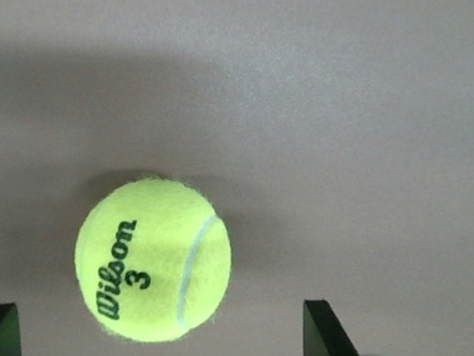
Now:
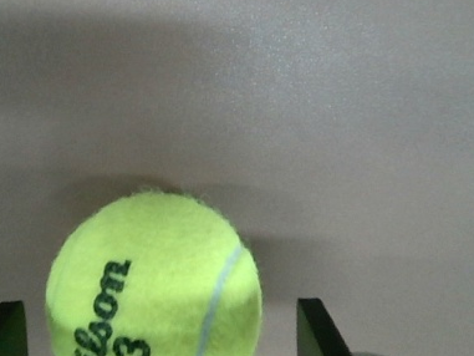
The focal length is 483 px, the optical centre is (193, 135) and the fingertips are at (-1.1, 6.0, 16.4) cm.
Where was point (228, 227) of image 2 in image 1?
[205, 201]
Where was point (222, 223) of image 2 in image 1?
[201, 198]
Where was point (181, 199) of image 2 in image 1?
[171, 182]
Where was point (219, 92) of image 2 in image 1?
[201, 106]
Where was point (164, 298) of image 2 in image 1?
[160, 244]
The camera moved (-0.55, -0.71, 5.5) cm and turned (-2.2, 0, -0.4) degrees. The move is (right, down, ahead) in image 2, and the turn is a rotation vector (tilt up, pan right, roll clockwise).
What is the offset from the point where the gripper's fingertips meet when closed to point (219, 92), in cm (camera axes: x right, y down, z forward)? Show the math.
In image 1: (201, 106)
Lens distortion: small
With the camera's turn undone = (201, 106) rotated by (2.2, 0, 0.4) degrees = (201, 87)
Parallax in x = 201 - 219 = -18 px
Pixels from centre = 201 - 193 = 8 px
Depth = (focal length * move right - pixels from centre * move ahead) / parallax = (483 * (-0.55) - 8 * 5.5) / (-18) = (-265.65 - 44) / (-18) = -309.65 / (-18) = 17.2 cm
Right of the camera = (x - centre x) * depth / focal length = (219 - 193) * 17.2 / 483 = 0.9 cm
Down from the camera = (y - centre y) * depth / focal length = (92 - 135) * 17.2 / 483 = -1.5 cm
From the fingertips = (right, down, depth) - fingertips = (0.9, -1.5, 17.2) - (-1.1, 6.0, 16.4) = (2.0, -7.5, 0.8) cm
Between the fingers? no
